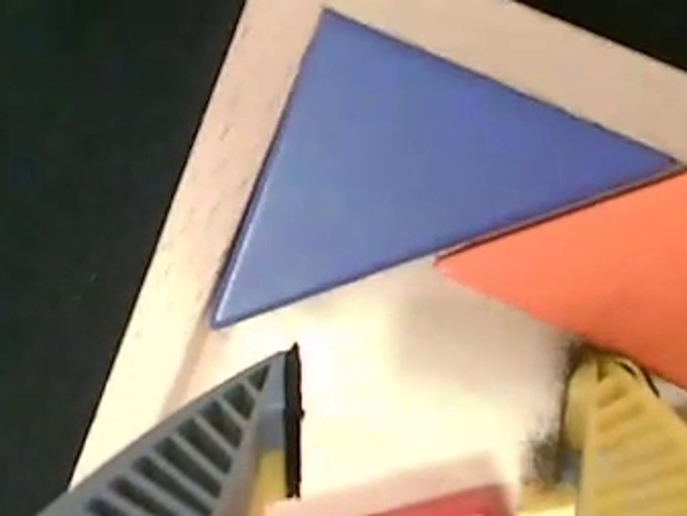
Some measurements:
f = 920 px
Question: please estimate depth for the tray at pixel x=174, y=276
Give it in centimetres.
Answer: 13 cm

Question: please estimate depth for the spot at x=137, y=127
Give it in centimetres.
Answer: 13 cm

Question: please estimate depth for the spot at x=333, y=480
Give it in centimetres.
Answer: 14 cm

